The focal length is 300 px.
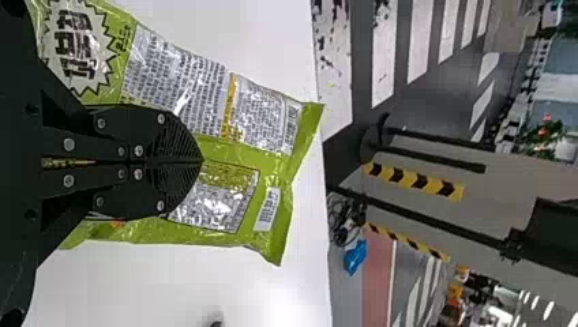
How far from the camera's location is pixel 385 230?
2.719 meters

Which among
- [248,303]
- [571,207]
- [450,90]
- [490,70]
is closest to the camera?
[248,303]

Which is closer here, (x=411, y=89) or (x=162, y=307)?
(x=162, y=307)

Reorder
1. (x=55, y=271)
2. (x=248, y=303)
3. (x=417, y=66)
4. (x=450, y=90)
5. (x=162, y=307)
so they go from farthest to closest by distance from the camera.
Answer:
(x=450, y=90) → (x=417, y=66) → (x=248, y=303) → (x=162, y=307) → (x=55, y=271)

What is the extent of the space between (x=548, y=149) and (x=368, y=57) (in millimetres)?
8986

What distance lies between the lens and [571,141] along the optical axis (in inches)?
399.30

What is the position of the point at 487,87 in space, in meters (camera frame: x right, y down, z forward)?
(4.440, -1.667, 6.567)

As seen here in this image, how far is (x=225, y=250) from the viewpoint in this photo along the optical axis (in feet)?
1.644

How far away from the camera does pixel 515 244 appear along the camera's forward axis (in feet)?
4.202

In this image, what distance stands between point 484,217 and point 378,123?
1.096m

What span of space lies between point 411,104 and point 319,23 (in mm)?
1836

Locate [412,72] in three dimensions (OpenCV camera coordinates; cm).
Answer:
(124.0, -90.1, 296.5)

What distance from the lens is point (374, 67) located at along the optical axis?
7.643ft

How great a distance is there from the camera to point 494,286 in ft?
31.882

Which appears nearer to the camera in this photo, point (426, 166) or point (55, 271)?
point (55, 271)

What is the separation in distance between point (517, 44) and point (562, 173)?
412.4 centimetres

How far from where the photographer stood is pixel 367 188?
8.790 feet

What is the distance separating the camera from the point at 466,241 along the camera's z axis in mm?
2233

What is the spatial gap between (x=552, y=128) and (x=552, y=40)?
517.3 cm

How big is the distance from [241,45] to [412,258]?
5359mm

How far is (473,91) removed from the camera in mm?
5552

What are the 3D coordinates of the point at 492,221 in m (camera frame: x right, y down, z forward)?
(1.424, 0.416, 2.050)

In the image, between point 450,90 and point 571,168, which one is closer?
point 571,168
